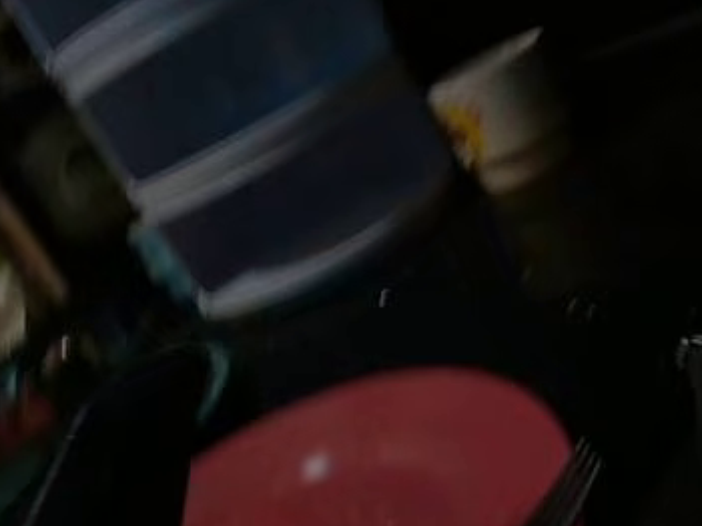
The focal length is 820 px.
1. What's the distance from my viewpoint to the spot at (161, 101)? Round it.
0.57 m
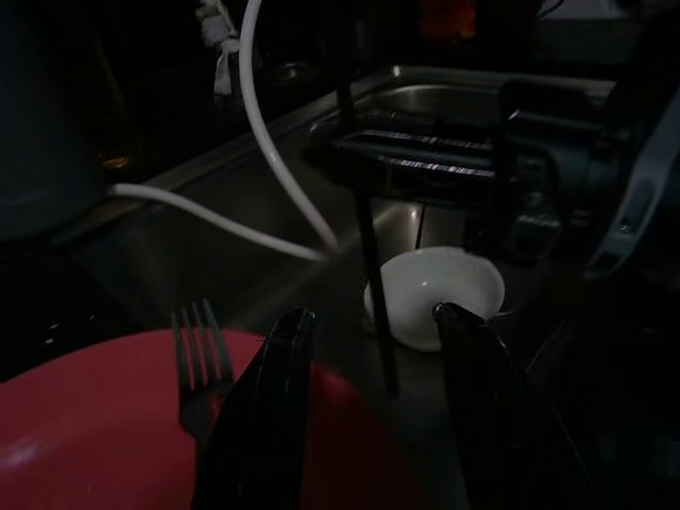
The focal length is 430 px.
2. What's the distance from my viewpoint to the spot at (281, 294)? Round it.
0.51 m
